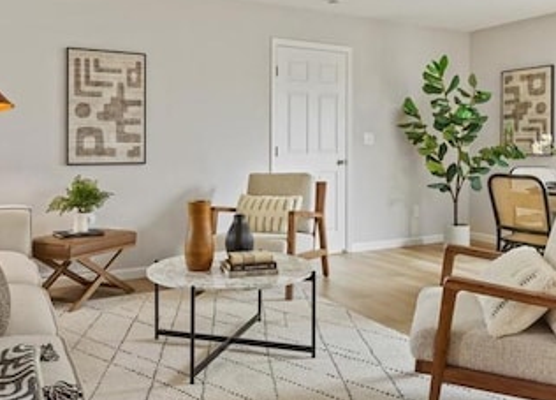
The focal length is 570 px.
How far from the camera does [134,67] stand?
4.53 m

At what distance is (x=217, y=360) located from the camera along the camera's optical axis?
2884 mm

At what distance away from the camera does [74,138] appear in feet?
14.3

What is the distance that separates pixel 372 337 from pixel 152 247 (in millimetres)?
2200

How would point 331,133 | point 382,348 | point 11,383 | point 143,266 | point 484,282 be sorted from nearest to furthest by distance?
1. point 11,383
2. point 484,282
3. point 382,348
4. point 143,266
5. point 331,133

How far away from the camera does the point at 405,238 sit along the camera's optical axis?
20.4 ft

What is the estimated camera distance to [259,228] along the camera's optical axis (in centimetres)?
443

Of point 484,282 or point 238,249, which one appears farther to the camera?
point 238,249

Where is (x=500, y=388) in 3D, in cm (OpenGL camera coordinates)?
(75, -63, -200)

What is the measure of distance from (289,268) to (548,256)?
117 cm

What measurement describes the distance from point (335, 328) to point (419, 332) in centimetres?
126

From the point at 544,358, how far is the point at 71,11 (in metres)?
3.93

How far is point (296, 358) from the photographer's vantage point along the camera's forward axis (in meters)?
2.91

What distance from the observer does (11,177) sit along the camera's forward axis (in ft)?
13.7

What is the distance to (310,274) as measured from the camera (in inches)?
109

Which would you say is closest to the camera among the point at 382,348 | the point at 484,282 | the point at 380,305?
the point at 484,282

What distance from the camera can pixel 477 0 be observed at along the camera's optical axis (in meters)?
4.96

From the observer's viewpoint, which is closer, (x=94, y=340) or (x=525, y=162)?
(x=94, y=340)

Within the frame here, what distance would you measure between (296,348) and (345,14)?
3710mm

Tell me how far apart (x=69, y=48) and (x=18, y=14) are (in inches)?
16.5

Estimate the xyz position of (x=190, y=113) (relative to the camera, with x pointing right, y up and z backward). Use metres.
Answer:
(-0.74, 0.74, -4.83)

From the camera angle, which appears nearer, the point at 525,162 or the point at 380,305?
the point at 380,305

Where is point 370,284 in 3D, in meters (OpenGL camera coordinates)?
(0.71, -0.63, -4.47)
